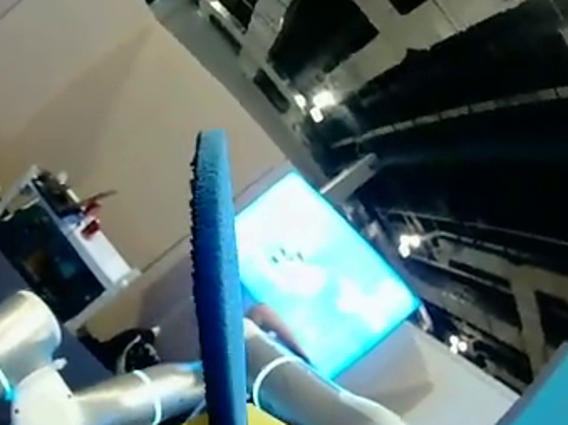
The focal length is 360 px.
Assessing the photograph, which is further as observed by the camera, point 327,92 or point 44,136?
point 327,92

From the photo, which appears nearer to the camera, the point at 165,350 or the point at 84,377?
the point at 84,377

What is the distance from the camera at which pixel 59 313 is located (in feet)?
4.753

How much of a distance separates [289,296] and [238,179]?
863 mm

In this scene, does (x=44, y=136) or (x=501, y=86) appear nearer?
(x=44, y=136)

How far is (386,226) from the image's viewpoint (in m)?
7.796

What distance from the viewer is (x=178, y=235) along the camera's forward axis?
2.142 meters

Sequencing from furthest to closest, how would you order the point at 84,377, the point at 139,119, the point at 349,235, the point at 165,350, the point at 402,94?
the point at 402,94 → the point at 139,119 → the point at 165,350 → the point at 349,235 → the point at 84,377

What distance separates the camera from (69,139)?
201.7 centimetres

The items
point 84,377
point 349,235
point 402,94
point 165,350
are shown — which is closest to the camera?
point 84,377

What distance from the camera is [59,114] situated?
199.4cm

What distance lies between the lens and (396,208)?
7627 mm

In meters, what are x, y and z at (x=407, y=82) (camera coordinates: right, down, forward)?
(2.211, -2.334, 5.723)

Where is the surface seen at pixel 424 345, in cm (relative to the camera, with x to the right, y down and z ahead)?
(134.9, 117.7, 296.1)

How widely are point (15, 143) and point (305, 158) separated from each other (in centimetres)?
636.8

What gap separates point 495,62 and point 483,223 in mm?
2952

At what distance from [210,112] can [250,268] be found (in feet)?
3.522

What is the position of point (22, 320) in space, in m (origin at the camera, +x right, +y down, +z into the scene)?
(-0.318, 0.122, 0.332)

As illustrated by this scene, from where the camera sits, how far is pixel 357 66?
6292mm

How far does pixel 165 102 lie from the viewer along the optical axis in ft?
7.140

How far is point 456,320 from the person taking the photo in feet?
22.983

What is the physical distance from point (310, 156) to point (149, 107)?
5.903m

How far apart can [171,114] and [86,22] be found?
3.084 feet
